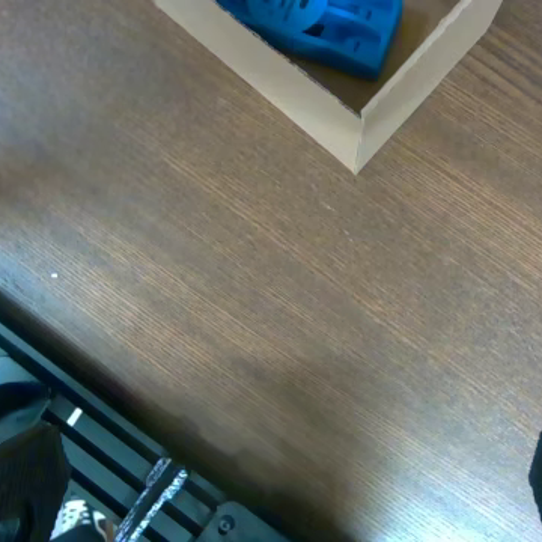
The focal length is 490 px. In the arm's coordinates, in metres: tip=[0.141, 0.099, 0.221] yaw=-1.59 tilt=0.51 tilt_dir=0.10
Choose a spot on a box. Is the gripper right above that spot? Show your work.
Box: pixel (347, 110)
Spot straight below the gripper: (326, 347)
Gap right in the image: about 0.012 m
Gap up in the image: about 0.124 m
Image right, in the arm's axes = (cos(yaw), sin(yaw)) = (cos(-1.59), sin(-1.59)) = (-0.019, -1.000)
Image up, in the arm's axes = (-sin(yaw), cos(yaw)) = (1.000, -0.019)
Move = gap right * image right + gap up * image up = 0.012 * (-0.019, -1.000) + 0.124 * (1.000, -0.019) = (0.124, -0.014) m
Goal = tip + move = (0.141, 0.099) + (0.124, -0.014) = (0.265, 0.085) m
Length of the move = sqrt(0.124^2 + (-0.014)^2) = 0.125 m
Lined up (within 0.02 m)? 0.125 >= 0.02, so no
